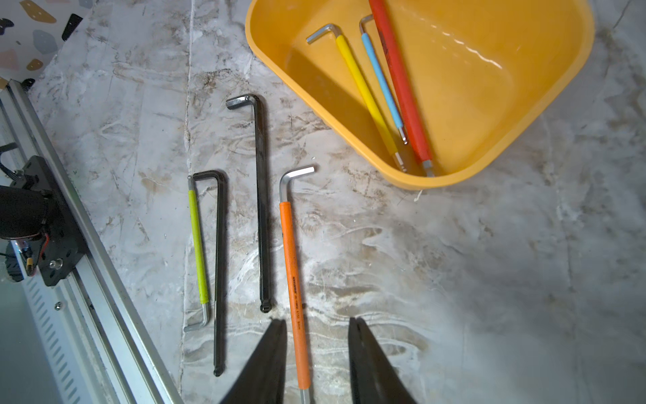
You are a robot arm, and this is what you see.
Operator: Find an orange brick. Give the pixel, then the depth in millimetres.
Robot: no orange brick in this image
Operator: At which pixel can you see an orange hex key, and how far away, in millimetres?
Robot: (292,262), 220 millimeters
